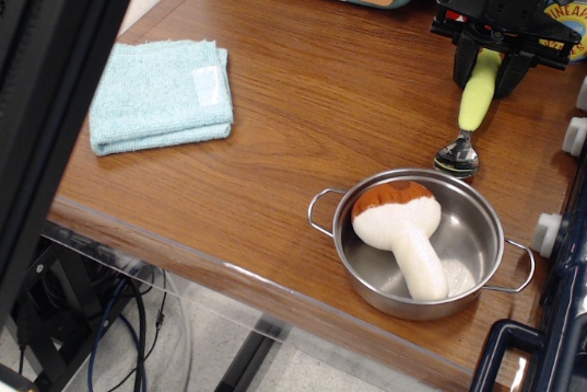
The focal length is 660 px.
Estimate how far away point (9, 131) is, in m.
0.169
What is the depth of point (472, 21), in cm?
48.5
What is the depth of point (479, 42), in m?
0.481
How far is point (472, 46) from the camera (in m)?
0.484
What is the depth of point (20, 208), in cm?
18.1
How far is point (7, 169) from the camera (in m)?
0.171
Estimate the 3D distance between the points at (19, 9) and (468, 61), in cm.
37.6
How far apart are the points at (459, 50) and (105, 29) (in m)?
0.355
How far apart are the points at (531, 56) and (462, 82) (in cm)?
5.9
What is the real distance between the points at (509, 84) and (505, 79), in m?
0.006
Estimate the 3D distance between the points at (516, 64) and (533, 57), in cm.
1.4
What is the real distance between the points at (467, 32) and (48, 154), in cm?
36.1
